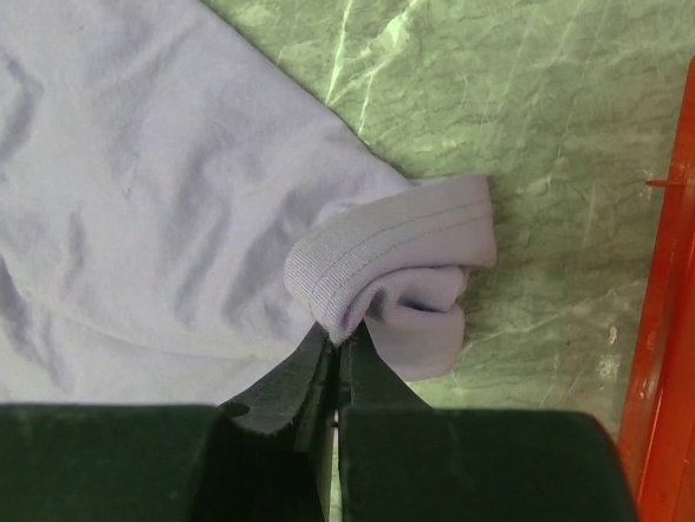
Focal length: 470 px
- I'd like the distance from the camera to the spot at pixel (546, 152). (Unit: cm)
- Maybe 22.3 cm.
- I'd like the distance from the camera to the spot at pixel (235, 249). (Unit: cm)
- Maybe 24.7 cm.
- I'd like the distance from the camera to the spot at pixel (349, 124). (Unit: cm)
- Maybe 24.4 cm.
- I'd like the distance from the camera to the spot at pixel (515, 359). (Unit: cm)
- Maybe 24.2 cm.
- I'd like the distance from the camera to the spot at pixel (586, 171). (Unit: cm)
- Maybe 22.0 cm.
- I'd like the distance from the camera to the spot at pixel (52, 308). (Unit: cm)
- Maybe 29.8 cm.
